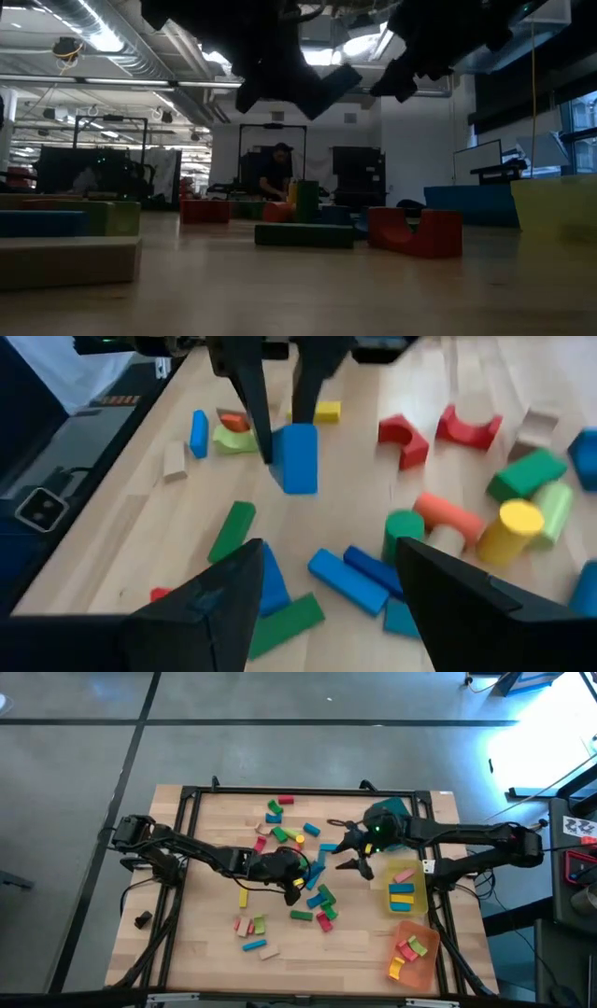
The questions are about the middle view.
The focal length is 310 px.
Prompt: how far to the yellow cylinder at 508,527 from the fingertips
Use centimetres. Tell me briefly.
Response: The yellow cylinder at 508,527 sits 19.6 centimetres from the gripper's fingertips.

